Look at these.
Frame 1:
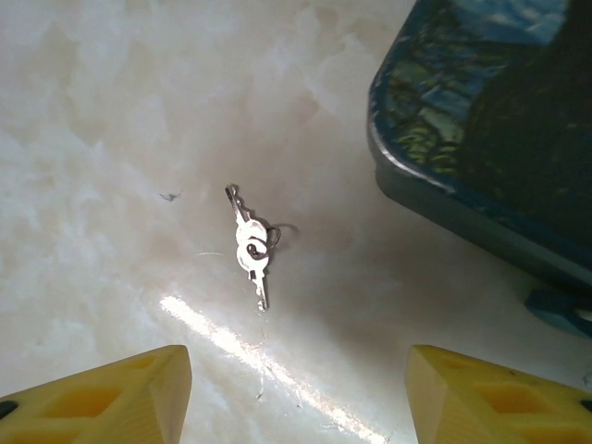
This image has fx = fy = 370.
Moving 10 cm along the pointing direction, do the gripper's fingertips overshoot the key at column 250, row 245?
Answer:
Yes
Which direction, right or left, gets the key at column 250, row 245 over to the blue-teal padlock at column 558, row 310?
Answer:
right
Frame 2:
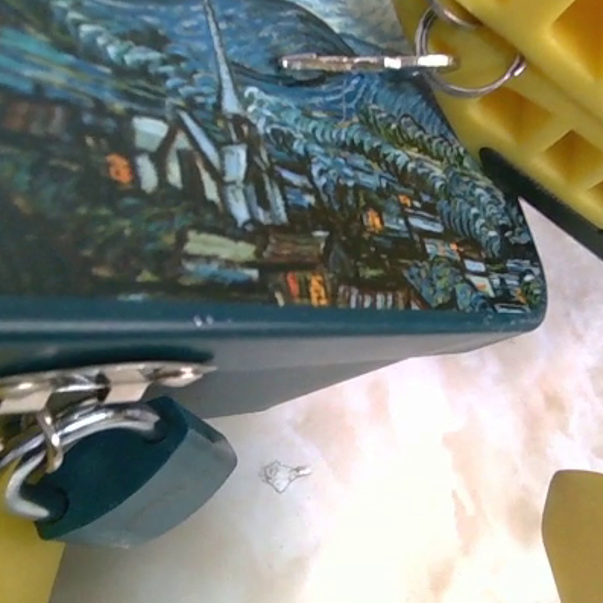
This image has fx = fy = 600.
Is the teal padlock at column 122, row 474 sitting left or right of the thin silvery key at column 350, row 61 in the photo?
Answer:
left
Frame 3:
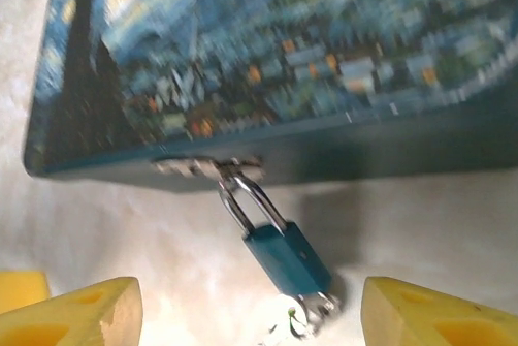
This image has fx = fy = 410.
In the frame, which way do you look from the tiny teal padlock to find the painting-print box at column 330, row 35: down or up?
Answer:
up
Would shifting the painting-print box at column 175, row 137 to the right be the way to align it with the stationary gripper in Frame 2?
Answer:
Yes
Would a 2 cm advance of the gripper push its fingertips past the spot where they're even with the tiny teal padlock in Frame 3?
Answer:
No
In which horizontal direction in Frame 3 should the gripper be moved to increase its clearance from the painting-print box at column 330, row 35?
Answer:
left
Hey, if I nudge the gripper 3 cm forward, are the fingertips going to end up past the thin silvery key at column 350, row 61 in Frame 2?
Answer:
Yes
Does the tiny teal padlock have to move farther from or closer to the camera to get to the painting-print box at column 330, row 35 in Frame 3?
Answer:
closer
